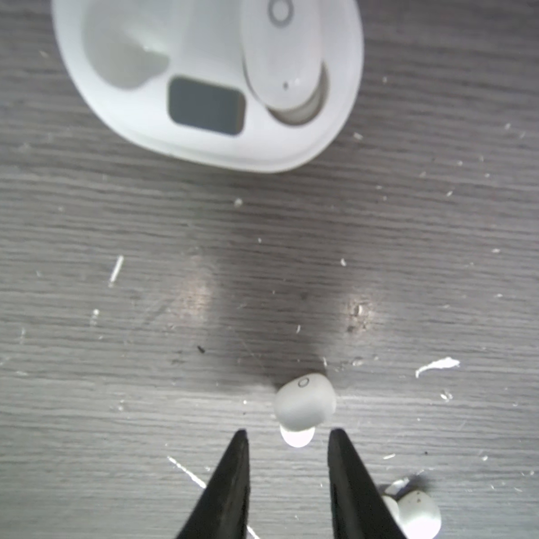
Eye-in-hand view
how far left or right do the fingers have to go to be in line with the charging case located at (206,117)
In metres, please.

left 0.016 metres

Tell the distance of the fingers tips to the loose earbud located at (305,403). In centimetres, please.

1.4 centimetres

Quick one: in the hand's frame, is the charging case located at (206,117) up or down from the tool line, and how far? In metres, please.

up 0.086 metres

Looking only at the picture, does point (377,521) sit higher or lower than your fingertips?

lower

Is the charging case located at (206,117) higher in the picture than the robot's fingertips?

yes

